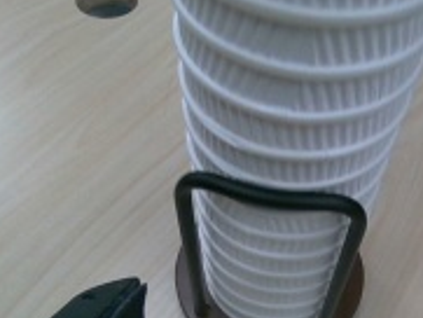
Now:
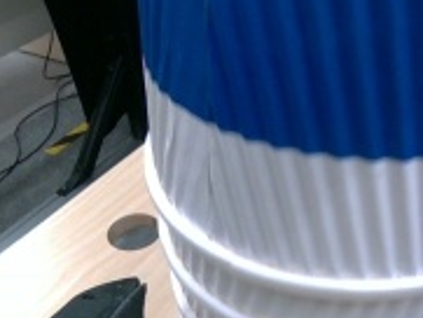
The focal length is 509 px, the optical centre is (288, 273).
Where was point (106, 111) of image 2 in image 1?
out of view
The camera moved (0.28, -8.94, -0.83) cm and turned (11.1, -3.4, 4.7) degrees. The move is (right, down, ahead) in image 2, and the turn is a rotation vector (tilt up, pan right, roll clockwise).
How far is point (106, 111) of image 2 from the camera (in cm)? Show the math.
Match in image 1: out of view, so can't triangulate
Depth by eye: about 148.3 cm
